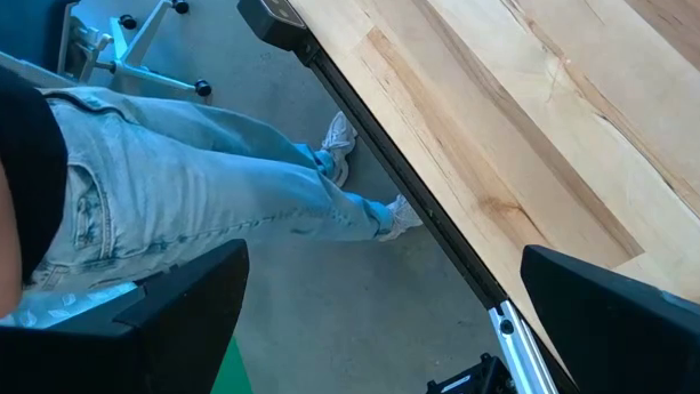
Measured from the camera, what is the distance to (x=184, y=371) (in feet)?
0.249

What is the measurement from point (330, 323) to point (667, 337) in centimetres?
141.2

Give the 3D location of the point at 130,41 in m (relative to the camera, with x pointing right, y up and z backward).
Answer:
(-1.086, 0.769, -1.846)

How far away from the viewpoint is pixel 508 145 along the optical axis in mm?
283

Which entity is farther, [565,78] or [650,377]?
[565,78]

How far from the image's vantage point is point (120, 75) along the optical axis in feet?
5.648

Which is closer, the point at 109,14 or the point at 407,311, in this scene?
the point at 407,311

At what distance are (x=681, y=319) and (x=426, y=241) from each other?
1.138 meters

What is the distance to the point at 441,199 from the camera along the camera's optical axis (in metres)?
0.314

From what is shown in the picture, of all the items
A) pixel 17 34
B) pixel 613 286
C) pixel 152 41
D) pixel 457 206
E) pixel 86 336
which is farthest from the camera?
pixel 152 41

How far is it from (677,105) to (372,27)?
0.233 m

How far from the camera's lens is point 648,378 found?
0.217ft

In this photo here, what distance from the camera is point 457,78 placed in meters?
0.298

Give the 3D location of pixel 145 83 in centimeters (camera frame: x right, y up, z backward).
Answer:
(-99.0, 54.8, -180.8)

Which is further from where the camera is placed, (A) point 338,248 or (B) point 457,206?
(A) point 338,248

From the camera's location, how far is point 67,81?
1.257 metres

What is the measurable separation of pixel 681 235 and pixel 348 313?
1202 mm

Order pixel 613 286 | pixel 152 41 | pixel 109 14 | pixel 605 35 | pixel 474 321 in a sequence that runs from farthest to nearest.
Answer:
pixel 109 14 > pixel 152 41 > pixel 474 321 > pixel 605 35 > pixel 613 286

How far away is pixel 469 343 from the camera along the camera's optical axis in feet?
3.716

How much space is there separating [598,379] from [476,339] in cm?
116.5

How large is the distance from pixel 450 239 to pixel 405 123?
0.106 meters

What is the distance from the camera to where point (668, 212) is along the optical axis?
237 mm

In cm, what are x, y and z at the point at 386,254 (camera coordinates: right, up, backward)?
(12.4, -19.2, -125.2)
